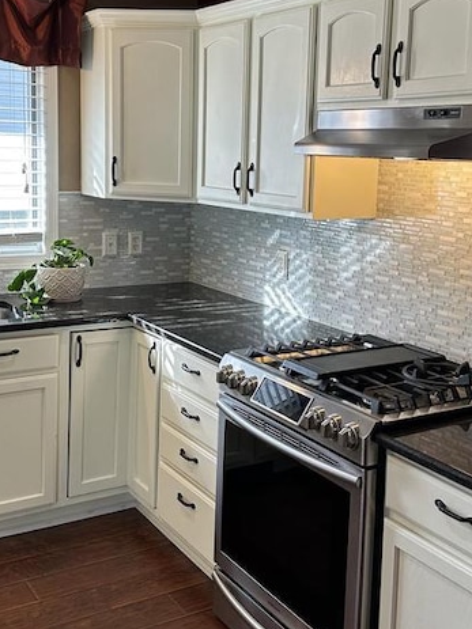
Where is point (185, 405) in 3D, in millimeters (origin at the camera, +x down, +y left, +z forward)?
(338, 188, 3098)

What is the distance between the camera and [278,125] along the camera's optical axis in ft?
9.69

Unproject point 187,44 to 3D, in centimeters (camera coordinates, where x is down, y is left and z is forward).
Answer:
(-116, 21, 341)

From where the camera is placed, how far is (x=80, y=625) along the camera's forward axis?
2856 millimetres

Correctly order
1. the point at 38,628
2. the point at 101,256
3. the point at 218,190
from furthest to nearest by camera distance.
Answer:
the point at 101,256
the point at 218,190
the point at 38,628

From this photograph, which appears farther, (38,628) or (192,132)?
(192,132)

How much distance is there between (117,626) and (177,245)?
6.34ft

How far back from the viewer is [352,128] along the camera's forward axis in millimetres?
2552

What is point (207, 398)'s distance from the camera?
9.63 ft

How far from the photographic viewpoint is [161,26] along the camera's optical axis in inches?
134

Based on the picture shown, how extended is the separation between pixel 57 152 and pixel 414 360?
80.3 inches

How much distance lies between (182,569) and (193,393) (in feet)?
2.35

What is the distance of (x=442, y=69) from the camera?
2.23 m

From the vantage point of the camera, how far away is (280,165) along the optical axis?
9.71 feet

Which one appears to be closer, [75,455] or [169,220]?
[75,455]

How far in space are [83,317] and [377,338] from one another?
3.94ft

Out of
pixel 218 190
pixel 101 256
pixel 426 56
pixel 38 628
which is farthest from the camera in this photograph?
pixel 101 256

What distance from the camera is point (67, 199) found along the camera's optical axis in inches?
151

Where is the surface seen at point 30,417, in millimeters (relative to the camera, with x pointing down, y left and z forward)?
(410, 824, 3331)

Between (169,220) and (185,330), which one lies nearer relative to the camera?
(185,330)

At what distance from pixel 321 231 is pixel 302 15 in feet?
2.90

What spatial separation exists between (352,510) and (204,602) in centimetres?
104

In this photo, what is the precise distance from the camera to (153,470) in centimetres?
339
